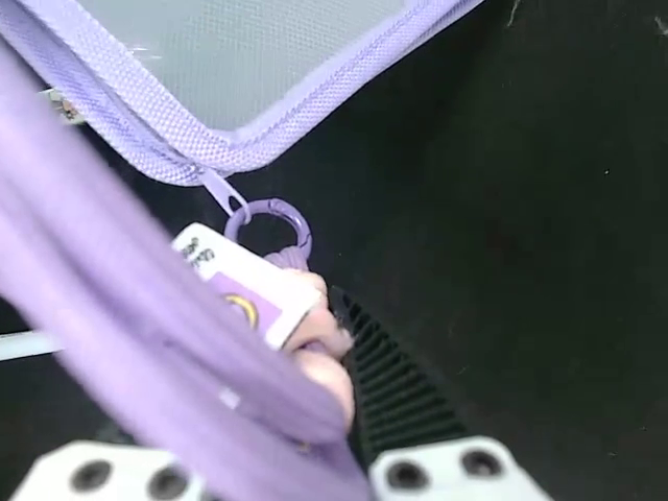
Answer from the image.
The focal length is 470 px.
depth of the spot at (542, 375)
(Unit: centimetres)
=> 27.8 cm
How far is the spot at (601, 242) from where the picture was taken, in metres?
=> 0.273 m
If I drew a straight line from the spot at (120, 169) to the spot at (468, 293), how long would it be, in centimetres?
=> 19.2 cm
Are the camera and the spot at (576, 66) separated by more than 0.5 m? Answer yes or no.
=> no
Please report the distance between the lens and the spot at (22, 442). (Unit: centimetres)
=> 24.0 cm
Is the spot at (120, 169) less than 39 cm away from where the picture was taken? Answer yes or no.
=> yes
